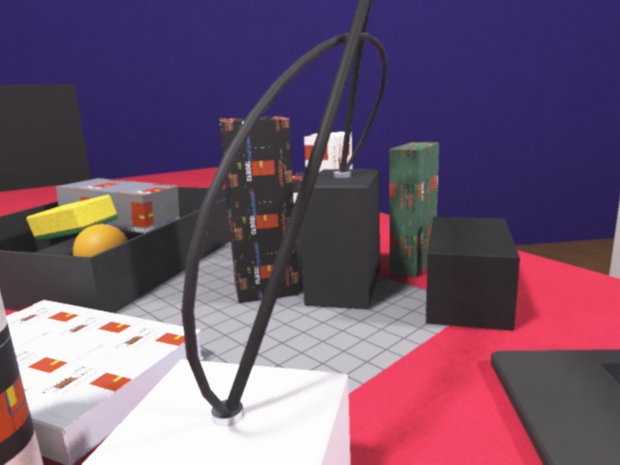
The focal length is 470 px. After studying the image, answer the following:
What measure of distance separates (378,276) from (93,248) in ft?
1.247

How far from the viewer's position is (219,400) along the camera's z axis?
0.239m

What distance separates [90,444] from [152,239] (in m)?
0.316

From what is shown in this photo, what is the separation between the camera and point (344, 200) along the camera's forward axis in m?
0.504

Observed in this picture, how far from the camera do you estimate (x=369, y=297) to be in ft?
1.761

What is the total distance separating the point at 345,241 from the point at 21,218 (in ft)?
1.861

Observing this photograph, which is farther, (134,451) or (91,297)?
(91,297)

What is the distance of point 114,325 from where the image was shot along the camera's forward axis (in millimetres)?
465

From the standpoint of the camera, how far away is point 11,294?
22.84 inches

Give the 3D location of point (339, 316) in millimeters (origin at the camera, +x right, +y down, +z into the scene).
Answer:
(33, 94, 523)

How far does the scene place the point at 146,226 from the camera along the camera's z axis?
0.765 m

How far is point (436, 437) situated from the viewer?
0.332m

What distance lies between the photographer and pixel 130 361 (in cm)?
39.9

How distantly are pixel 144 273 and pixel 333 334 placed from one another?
10.74 inches

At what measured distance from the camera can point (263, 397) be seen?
270 millimetres

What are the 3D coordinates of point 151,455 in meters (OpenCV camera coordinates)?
(-0.076, 0.108, 0.231)

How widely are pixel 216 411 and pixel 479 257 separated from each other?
311mm

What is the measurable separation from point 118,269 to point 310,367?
0.277 metres

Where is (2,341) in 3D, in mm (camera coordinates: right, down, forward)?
(-174, 62, 276)
